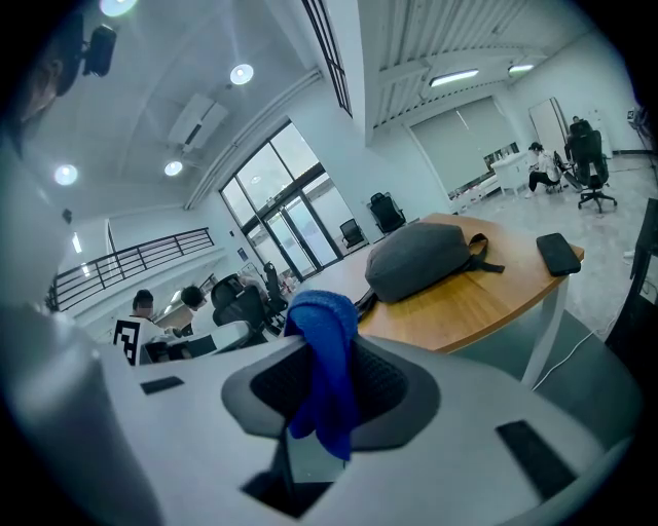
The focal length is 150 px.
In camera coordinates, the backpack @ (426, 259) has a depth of 36 centimetres.
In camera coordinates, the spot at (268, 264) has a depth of 257 centimetres.
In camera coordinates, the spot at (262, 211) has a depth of 472 centimetres.
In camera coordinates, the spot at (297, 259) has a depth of 504 centimetres.
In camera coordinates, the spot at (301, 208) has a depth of 451 centimetres.
